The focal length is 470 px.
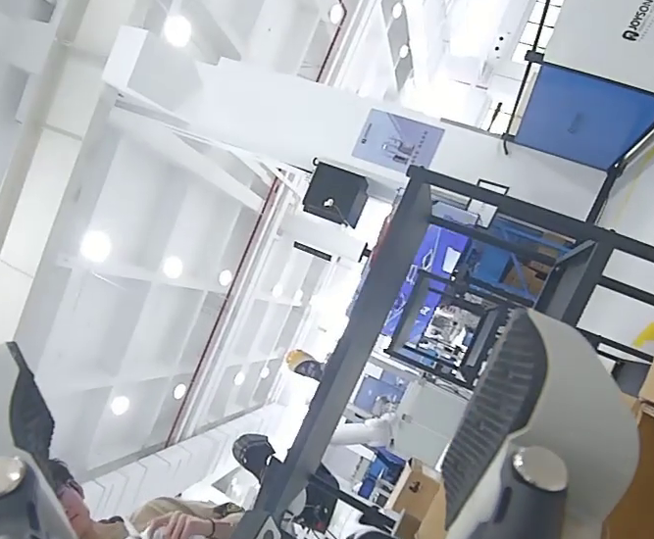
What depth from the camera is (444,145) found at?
12.088 feet

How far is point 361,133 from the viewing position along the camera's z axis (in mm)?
4020

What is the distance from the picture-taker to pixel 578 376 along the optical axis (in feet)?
0.271

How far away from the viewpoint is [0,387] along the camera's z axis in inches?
3.57

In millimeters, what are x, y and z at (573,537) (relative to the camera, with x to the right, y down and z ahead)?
(39, 43, 75)

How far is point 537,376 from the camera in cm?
8.3

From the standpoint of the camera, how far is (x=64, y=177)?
139.58 inches

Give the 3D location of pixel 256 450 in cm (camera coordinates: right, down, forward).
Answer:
(-28.2, 73.0, 180.7)

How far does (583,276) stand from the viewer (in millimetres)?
797

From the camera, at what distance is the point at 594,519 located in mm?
76

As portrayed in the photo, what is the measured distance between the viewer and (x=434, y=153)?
371.1 centimetres
